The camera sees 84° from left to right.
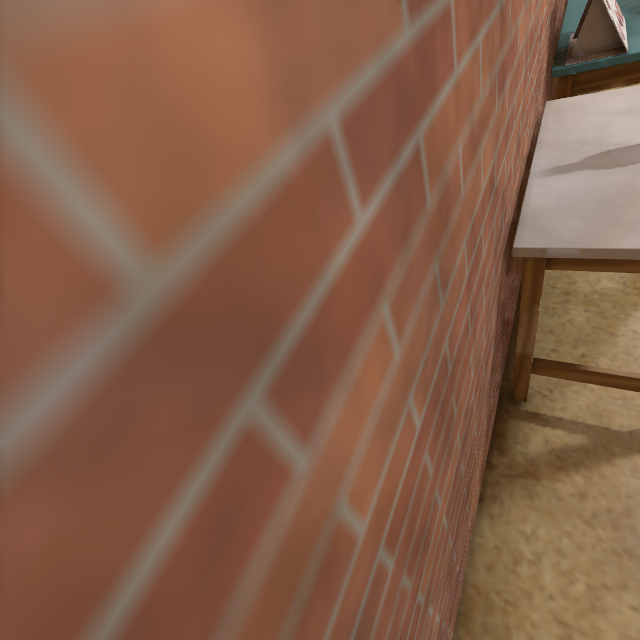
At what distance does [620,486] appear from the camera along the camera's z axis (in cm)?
107.2

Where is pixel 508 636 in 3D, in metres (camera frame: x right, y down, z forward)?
(0.499, 0.838, 0.934)

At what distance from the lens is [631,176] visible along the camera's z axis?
90.1cm

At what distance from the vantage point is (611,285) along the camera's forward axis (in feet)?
5.116

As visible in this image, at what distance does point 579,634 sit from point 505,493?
35.1 centimetres

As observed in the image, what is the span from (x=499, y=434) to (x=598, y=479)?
0.295 m

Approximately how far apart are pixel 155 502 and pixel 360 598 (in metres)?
0.261

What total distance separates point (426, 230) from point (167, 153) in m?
0.265

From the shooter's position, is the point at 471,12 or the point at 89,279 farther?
the point at 471,12

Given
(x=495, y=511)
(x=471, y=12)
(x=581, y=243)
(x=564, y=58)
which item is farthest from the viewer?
(x=564, y=58)

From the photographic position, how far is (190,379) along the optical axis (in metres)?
0.119

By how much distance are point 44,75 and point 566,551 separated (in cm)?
140.5

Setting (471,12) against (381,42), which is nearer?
(381,42)

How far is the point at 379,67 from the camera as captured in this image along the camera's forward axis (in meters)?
0.207

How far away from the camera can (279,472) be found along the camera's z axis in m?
0.170

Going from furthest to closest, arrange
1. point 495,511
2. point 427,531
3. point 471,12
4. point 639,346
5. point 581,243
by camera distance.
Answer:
point 639,346
point 495,511
point 581,243
point 427,531
point 471,12

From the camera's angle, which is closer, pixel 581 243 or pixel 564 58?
pixel 581 243

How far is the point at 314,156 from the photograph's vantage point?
0.163 metres

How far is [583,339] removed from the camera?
1430 millimetres

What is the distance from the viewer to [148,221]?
100 mm

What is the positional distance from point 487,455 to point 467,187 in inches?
43.64

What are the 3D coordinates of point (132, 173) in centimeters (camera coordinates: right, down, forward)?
(-5.0, -3.9, 9.5)

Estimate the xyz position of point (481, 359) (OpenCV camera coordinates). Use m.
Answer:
(0.357, 0.087, 0.781)
